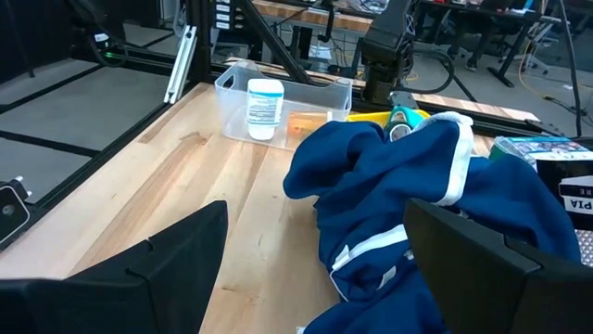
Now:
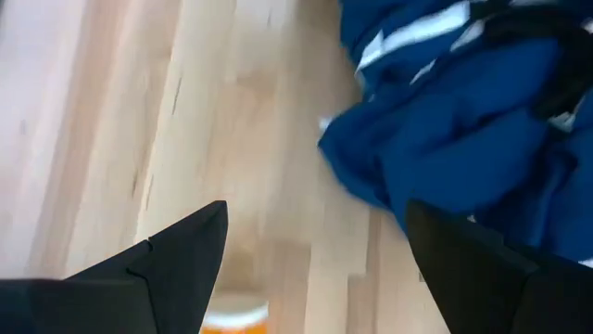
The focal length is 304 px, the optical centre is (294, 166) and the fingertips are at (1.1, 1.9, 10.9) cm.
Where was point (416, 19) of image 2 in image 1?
[372, 235]
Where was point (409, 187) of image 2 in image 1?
out of view
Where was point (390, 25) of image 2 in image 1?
[354, 238]
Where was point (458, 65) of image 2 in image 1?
[413, 271]
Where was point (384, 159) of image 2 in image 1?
out of view
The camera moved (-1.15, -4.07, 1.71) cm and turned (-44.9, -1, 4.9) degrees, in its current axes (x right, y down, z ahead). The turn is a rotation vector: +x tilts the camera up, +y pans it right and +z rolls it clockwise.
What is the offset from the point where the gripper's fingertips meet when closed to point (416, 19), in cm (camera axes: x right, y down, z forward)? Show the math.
Match in image 1: (372, 235)
Lens distortion: small
Corrected for the turn = (372, 235) rotated by (44.9, 1, -4.9) degrees = (386, -34)
Shift in y = -34 - 19 = -53 px
Pixels from centre = -34 - 166 = -200 px
Depth = (focal length · move down - pixels from centre · move ahead) / shift = (304 · (-4.07) - (-200) · 1.71) / (-53) = (-1237.28 - (-342)) / (-53) = -895.28 / (-53) = 16.9 cm
Right of the camera ≈ 6.9 cm
Down from the camera ≈ -8.3 cm
Offset = (right, down, depth) - fingertips = (6.9, -8.3, 16.9) - (1.1, 1.9, 10.9) = (5.8, -10.2, 6.0) cm
Between the fingers? no
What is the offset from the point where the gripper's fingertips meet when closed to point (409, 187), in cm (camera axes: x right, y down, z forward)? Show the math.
Match in image 1: out of view, so can't triangulate
Depth ≈ 18.4 cm
Right of the camera = (x - centre x) · depth / focal length = (409 - 294) · 18.4 / 304 = 7.0 cm
Down from the camera = (y - centre y) · depth / focal length = (187 - 166) · 18.4 / 304 = 1.3 cm
Offset = (right, down, depth) - fingertips = (7.0, 1.3, 18.4) - (1.1, 1.9, 10.9) = (5.9, -0.6, 7.5) cm
Between the fingers? no
